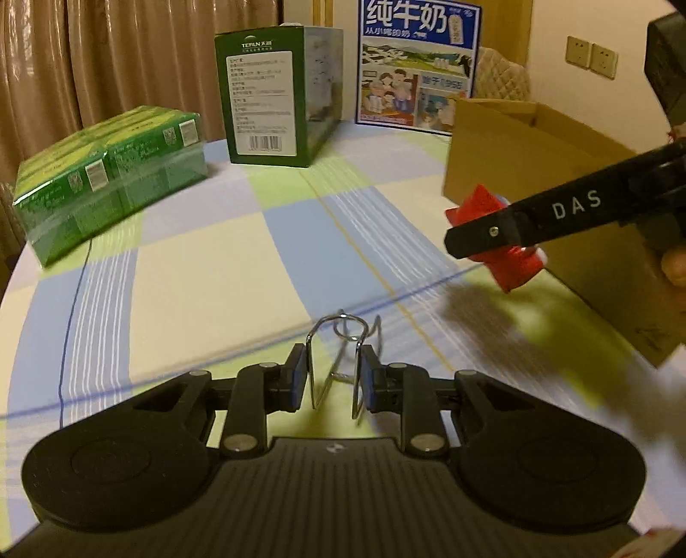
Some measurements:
The range from the camera to the checked tablecloth @ (214, 274) is 0.28m.
The range from the camera to the blue milk box @ (415, 64) is 0.49m.
The green milk carton case @ (275, 111) is at a depth of 0.38m.
